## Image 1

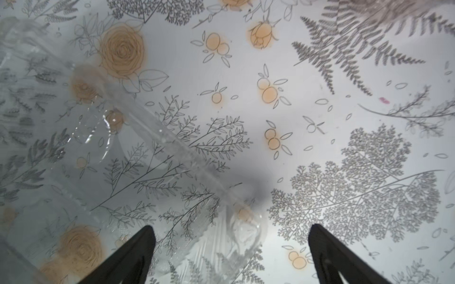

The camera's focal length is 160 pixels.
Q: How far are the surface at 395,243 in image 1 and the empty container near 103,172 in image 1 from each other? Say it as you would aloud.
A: Twenty-five centimetres
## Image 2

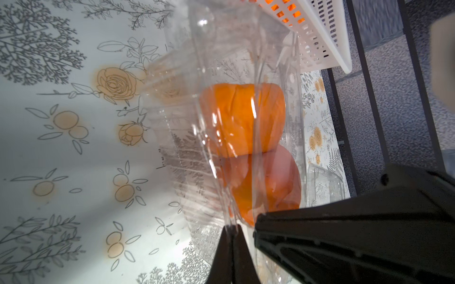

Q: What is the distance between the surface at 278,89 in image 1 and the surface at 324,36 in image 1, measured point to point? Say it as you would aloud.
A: Five centimetres
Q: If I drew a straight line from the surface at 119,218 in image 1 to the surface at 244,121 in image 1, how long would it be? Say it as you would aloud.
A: Fourteen centimetres
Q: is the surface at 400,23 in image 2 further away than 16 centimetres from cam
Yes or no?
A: Yes
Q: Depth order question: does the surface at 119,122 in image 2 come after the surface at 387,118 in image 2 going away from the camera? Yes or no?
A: No
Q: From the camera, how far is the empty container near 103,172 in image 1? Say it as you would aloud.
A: Fourteen centimetres
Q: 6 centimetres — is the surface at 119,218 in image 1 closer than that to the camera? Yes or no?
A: No
